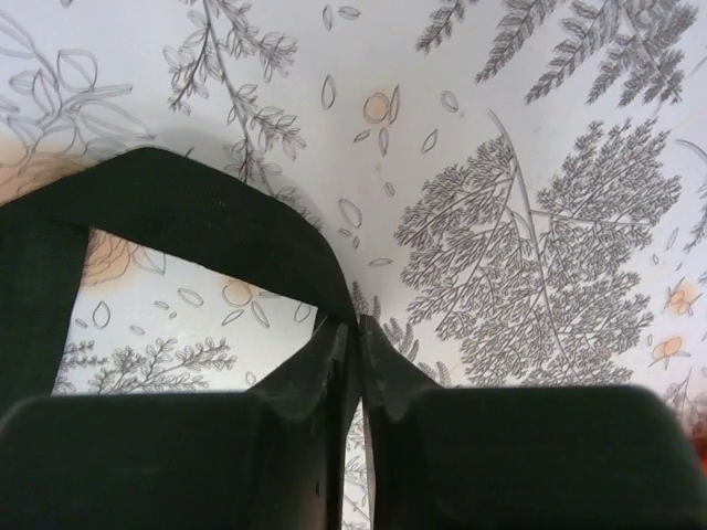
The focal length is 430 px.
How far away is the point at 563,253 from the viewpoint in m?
0.161

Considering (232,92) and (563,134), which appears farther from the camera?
(563,134)

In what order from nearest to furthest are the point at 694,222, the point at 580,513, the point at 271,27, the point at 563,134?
the point at 580,513, the point at 271,27, the point at 563,134, the point at 694,222

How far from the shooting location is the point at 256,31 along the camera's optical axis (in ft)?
0.350

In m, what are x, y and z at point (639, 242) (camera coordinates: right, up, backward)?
(0.112, 0.009, -0.165)

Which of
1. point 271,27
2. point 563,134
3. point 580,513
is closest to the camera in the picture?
point 580,513

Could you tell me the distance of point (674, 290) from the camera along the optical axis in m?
0.183

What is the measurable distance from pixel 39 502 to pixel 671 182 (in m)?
0.192

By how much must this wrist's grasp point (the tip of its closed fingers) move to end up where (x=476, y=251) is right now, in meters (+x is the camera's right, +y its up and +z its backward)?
(0.044, 0.024, -0.003)

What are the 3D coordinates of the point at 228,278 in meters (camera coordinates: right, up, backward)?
(-0.039, -0.004, -0.138)

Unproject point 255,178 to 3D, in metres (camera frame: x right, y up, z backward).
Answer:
(-0.027, 0.025, -0.124)

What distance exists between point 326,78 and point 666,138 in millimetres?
118

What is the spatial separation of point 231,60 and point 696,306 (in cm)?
21.3

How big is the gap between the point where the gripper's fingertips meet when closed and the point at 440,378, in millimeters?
55

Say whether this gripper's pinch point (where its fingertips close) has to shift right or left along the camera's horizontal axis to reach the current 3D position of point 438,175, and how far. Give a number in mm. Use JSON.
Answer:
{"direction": "right", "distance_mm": 26}

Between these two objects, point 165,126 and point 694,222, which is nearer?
point 165,126

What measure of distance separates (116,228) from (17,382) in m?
0.066

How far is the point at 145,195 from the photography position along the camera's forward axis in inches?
4.62

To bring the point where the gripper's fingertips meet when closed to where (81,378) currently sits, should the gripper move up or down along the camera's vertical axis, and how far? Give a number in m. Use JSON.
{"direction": "down", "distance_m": 0.019}

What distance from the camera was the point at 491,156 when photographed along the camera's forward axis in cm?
13.6

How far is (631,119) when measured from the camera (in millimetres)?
139

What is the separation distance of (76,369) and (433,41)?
0.494 feet

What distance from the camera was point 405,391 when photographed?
0.080m

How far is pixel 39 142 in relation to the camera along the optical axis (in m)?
0.109

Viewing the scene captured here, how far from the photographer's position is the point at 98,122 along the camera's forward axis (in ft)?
0.359

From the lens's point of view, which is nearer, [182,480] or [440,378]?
[182,480]

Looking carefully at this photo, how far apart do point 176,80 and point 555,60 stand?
0.106 metres
